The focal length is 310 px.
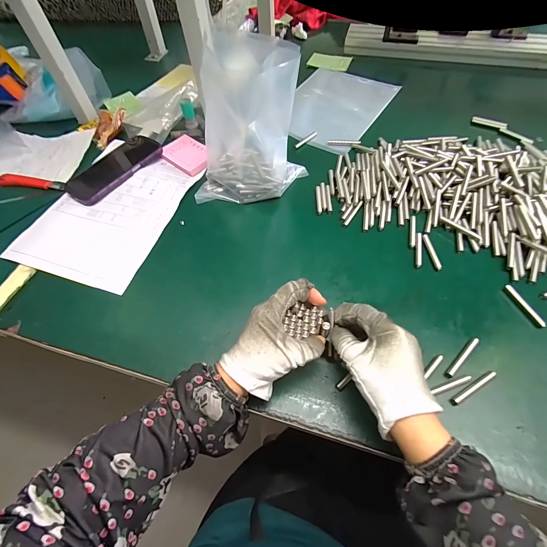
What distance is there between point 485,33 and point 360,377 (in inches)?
37.25

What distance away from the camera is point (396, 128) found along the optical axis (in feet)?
1.985

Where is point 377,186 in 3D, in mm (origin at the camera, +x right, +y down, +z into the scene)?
(164, -137, 485)

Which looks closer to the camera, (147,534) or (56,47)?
(56,47)

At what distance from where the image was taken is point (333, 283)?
403mm

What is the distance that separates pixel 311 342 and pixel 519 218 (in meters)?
0.361

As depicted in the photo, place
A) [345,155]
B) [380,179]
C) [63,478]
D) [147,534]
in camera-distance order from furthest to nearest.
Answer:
[147,534] > [345,155] > [380,179] > [63,478]

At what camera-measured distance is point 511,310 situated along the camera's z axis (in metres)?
0.374

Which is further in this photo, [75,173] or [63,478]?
[75,173]

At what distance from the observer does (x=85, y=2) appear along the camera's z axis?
1016 mm

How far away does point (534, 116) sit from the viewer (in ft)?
2.101

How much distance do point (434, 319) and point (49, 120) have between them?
82.7 cm

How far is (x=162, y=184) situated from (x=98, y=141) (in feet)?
0.634

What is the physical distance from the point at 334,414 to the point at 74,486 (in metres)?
0.229

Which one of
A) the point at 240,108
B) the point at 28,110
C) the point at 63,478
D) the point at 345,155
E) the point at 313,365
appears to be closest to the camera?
the point at 63,478

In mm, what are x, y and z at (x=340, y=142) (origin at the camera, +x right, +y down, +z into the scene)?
(126, -246, 576)

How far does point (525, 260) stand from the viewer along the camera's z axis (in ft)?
1.340

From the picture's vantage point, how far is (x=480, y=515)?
8.18 inches

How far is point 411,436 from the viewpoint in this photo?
23.4cm

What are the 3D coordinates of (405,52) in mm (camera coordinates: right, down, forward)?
(322, -541, 752)

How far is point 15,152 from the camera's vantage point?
2.046 ft

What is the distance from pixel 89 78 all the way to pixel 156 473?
77.7cm

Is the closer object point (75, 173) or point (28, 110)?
point (75, 173)
